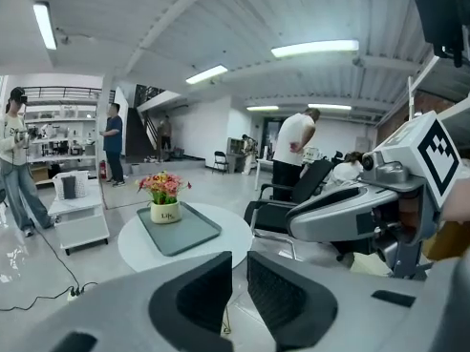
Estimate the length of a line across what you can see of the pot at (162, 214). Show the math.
Real size ≈ 11.8 cm
Opposite edges: (150, 213), (181, 213)
Size in the image = 181 − 150 = 31 px
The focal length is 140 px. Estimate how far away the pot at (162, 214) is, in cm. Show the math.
Depth = focal length × real size / size in the image = 140 × 11.8 / 31 = 53.3 cm
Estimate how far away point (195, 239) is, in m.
0.457
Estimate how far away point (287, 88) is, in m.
3.625
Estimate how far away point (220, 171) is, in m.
5.184
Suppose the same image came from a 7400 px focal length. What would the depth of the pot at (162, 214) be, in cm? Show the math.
Depth = focal length × real size / size in the image = 7400 × 11.8 / 31 = 2816.8 cm
